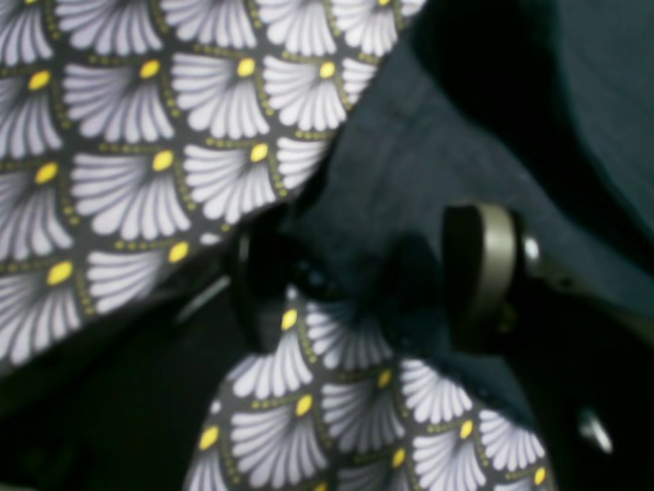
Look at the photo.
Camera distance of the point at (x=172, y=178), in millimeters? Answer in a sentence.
In camera coordinates, the point at (x=172, y=178) has a depth of 116 millimeters.
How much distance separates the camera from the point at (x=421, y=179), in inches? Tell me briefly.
The point at (x=421, y=179) sits 5.2 inches from the camera.
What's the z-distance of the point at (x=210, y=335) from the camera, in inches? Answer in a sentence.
The distance from the camera to the point at (x=210, y=335) is 3.3 inches.
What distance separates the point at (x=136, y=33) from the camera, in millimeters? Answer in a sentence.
The distance from the camera to the point at (x=136, y=33) is 117 millimeters.
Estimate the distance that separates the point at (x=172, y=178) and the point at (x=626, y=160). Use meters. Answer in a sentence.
In the real scene, the point at (x=172, y=178) and the point at (x=626, y=160) are separated by 0.191 meters, point to point.
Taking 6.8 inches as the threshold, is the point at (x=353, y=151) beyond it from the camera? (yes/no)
No.
